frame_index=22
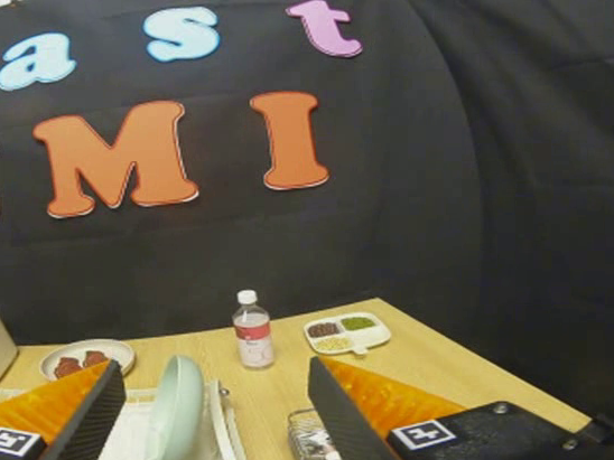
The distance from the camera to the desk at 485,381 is 0.471 metres.
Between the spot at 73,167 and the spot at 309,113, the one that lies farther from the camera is the spot at 309,113.
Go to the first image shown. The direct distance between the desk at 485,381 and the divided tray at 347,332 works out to 0.294 metres.
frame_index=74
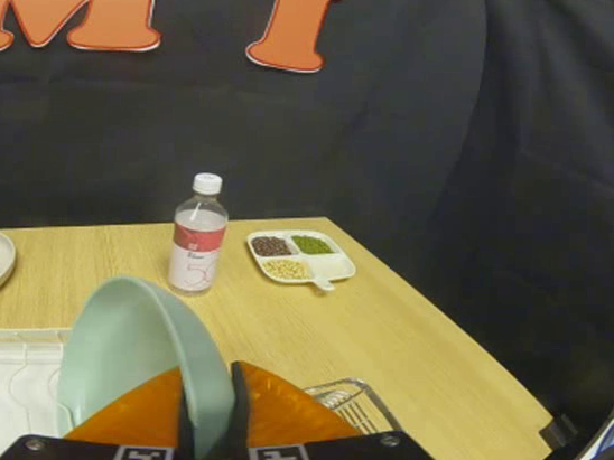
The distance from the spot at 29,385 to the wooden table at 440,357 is 0.470 metres.
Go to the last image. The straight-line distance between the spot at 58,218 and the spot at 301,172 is 0.477 metres.
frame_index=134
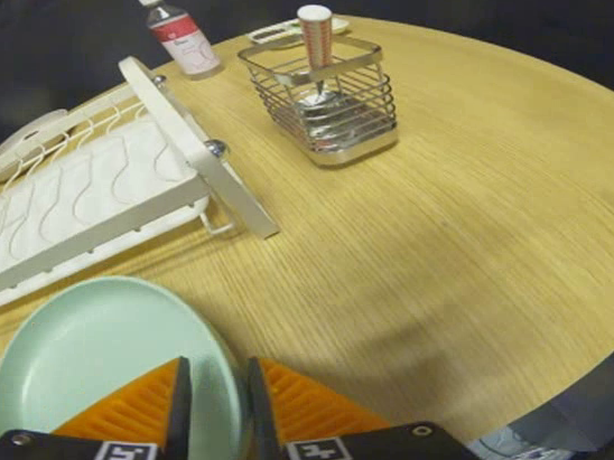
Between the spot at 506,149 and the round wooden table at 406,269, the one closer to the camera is the round wooden table at 406,269.
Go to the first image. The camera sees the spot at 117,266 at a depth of 0.729 metres.
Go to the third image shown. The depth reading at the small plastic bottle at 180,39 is 0.479 metres.
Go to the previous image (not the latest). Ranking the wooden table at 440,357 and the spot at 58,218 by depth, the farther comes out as the spot at 58,218.
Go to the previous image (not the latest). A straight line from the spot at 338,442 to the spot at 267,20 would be 0.657 metres long.
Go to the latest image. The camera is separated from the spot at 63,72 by 0.586 metres.
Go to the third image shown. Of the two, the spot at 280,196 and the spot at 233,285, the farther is the spot at 280,196.
